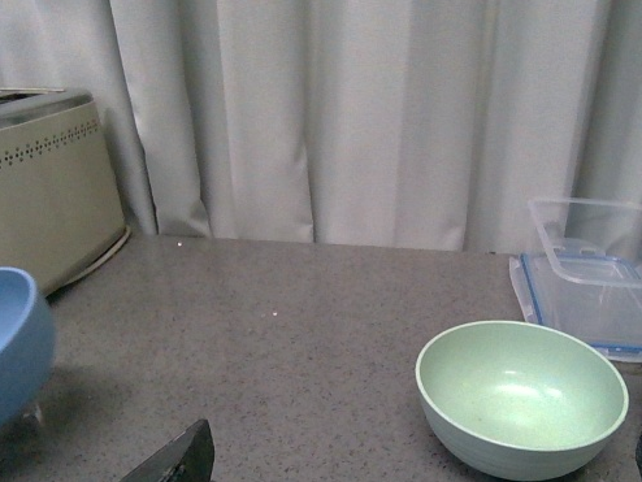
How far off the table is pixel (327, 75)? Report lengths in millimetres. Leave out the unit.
206
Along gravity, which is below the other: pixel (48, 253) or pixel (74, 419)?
pixel (74, 419)
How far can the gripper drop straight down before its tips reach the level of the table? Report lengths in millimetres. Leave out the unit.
196
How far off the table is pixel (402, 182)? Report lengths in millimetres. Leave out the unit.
90
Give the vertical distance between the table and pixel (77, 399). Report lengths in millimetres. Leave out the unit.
0
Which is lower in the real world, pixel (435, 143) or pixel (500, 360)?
pixel (500, 360)
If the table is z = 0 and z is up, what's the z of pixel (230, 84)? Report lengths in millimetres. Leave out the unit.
198
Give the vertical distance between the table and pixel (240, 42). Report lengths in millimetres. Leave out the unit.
241
